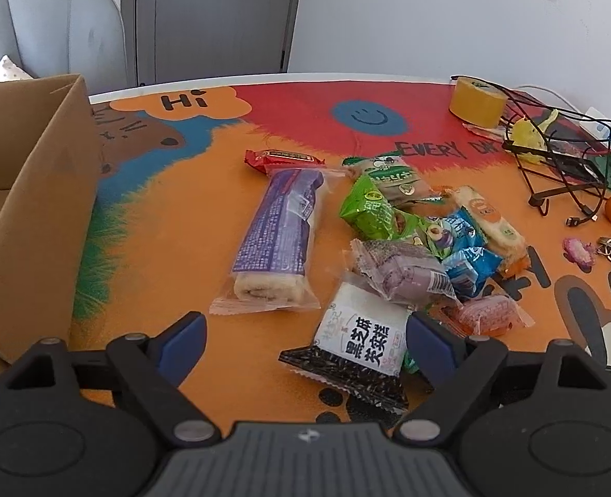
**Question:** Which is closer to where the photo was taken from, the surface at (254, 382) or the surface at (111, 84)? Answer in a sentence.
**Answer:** Pretty sure it's the surface at (254, 382).

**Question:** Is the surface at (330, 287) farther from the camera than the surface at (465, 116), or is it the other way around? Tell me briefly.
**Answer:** The surface at (465, 116).

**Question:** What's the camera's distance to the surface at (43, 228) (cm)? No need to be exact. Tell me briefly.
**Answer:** 15 centimeters.

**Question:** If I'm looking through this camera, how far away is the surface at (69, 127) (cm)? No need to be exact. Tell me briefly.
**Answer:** 18 centimeters or so.

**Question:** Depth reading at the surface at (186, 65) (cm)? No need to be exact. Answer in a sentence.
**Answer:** It's about 164 centimeters away.

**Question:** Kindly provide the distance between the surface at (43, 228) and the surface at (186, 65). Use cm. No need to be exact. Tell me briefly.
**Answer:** 179 centimeters

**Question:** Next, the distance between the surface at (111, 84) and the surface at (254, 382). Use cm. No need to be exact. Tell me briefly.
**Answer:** Roughly 77 centimeters.

